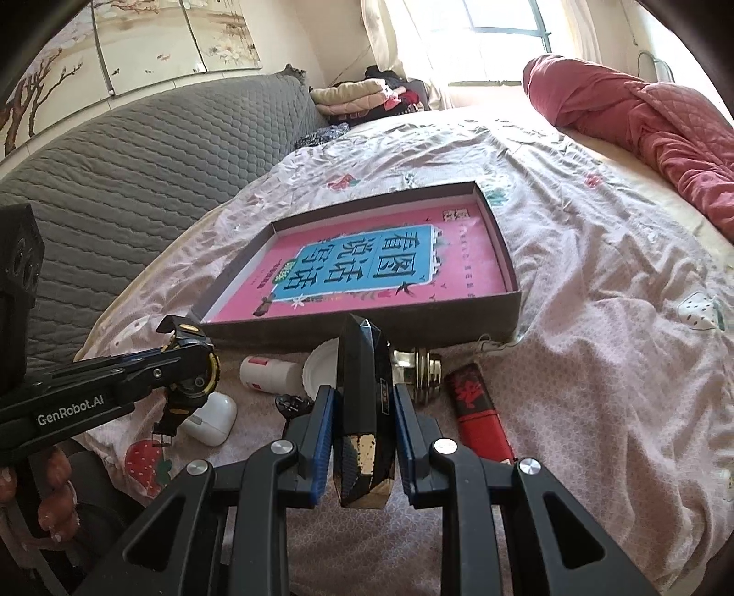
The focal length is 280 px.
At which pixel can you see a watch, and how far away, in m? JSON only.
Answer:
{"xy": [195, 376], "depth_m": 0.147}

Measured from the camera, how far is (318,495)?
2.53 inches

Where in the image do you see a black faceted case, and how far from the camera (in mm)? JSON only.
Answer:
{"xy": [363, 404], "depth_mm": 103}

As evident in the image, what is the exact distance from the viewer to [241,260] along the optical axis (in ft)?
1.131

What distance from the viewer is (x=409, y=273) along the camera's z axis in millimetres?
246

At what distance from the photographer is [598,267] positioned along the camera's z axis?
0.190 m

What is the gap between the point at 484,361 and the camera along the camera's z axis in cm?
16.4

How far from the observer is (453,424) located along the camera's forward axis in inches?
5.87

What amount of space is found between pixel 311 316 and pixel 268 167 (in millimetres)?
1192

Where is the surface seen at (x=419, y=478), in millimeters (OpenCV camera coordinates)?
(15, 43, 67)

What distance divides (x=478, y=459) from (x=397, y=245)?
0.250 meters

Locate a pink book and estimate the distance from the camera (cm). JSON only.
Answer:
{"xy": [367, 271], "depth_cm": 26.7}

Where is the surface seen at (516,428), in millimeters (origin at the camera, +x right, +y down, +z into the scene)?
(84, 60, 131)

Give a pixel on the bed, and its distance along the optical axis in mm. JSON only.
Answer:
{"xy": [597, 358], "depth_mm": 120}

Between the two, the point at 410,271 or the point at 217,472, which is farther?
the point at 410,271

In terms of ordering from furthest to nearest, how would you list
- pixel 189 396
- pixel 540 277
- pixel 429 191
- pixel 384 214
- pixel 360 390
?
pixel 384 214 > pixel 429 191 > pixel 540 277 > pixel 189 396 > pixel 360 390

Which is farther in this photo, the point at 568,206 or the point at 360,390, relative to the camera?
the point at 568,206

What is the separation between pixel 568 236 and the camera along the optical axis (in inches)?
8.94

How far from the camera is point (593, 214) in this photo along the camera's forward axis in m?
0.241

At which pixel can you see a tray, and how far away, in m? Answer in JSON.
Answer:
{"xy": [474, 263], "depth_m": 0.227}

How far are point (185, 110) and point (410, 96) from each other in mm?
1824

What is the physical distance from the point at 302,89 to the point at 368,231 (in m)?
1.731
